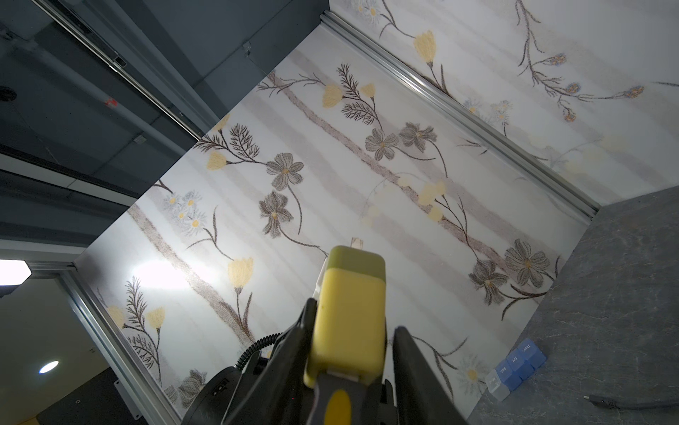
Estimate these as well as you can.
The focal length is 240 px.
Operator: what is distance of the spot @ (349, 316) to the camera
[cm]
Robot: 8.6 cm.
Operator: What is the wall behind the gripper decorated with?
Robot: Flowers and branches
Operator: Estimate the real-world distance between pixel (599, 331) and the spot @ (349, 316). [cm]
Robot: 50.5 cm.
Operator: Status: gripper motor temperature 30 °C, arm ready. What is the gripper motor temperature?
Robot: 30 °C
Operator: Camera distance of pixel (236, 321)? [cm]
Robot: 60.9 cm.
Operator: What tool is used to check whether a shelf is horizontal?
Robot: A spirit level
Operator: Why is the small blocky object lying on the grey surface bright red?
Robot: It isn't red; it's blue and white.
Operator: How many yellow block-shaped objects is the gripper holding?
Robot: The gripper is holding one yellow block-shaped object.
